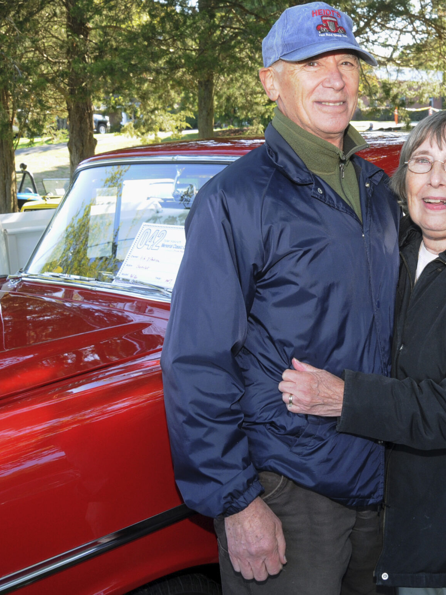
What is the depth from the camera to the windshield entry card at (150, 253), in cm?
289.6
